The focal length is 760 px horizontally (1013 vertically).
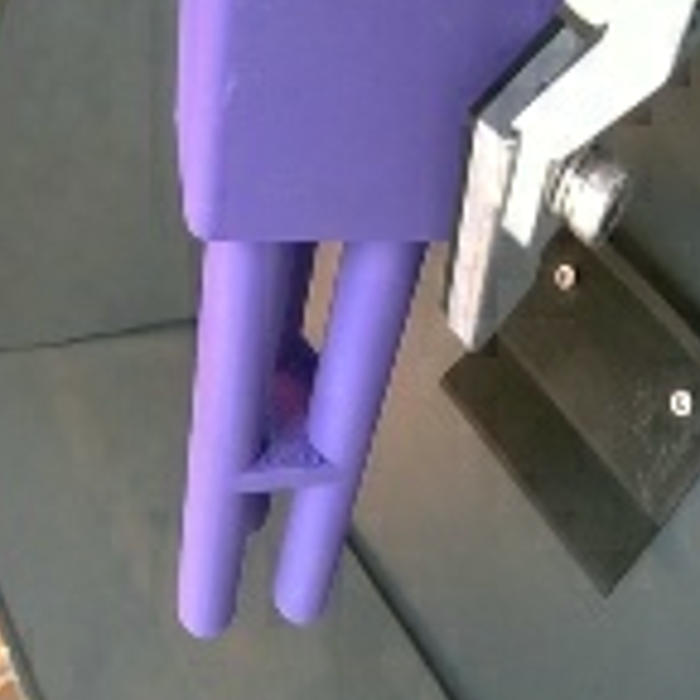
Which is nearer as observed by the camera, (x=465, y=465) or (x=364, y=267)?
(x=364, y=267)

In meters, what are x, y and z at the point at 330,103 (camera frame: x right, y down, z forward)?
(-0.003, -0.027, 0.111)

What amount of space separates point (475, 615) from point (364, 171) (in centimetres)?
37.6

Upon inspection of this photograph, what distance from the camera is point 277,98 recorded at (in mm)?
110

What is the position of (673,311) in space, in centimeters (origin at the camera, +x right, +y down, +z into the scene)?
(14.1, -1.3, 33.1)

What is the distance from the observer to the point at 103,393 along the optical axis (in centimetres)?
55.9

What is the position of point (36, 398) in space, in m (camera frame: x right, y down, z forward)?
(-0.237, 0.027, 0.562)

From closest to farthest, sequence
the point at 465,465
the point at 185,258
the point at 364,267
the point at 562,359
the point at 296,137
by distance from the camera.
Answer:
the point at 296,137
the point at 364,267
the point at 562,359
the point at 465,465
the point at 185,258

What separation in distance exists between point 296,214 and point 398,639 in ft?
1.26

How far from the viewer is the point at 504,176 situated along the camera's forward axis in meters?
0.10

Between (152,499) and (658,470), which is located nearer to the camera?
(658,470)

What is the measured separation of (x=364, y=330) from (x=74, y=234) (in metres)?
0.45

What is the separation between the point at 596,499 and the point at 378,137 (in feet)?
1.03

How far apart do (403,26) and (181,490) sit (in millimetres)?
449

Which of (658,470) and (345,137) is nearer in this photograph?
(345,137)

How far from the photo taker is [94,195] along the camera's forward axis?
1.741 ft

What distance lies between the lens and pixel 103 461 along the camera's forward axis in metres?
0.54

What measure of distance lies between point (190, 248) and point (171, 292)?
1.28 inches

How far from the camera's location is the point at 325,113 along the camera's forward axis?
0.368 feet

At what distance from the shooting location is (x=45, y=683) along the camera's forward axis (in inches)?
18.88

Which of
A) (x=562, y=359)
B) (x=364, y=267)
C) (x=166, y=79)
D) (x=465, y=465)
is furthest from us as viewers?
(x=166, y=79)

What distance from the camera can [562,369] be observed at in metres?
0.41

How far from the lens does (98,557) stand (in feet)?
1.67
